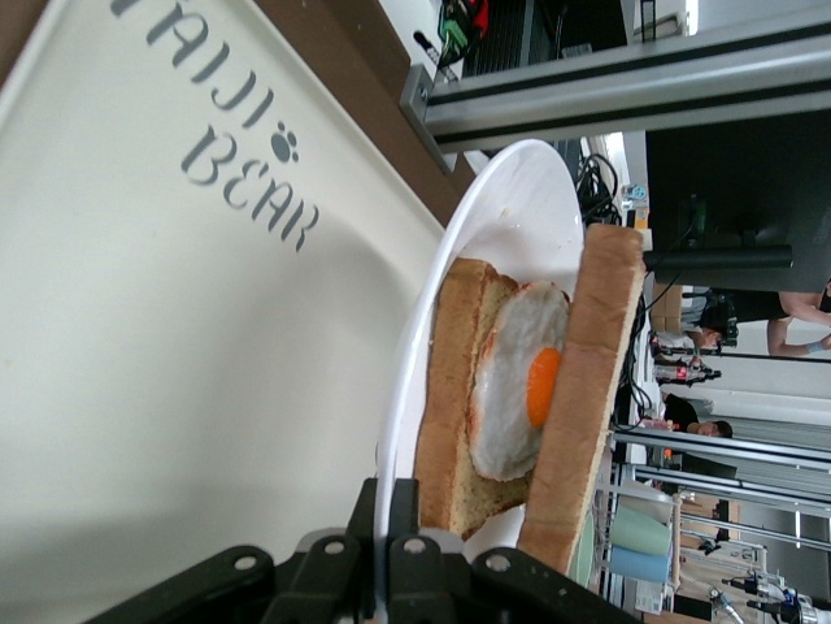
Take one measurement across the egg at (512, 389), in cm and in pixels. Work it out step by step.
Actual span ~ 7.3 cm
Edge pixels: (492, 478), (537, 282)
Span in pixels = sqrt((537 - 492)**2 + (478 - 282)**2) = 201 px
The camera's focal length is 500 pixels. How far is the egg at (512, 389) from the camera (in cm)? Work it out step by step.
Distance from the camera = focal length * actual span / span in pixels = 500 * 7.3 / 201 = 18.2 cm
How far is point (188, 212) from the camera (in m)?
0.206
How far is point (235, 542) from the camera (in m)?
0.233
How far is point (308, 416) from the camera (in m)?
0.274
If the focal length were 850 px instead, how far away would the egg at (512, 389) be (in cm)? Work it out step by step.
Distance from the camera = focal length * actual span / span in pixels = 850 * 7.3 / 201 = 30.9 cm
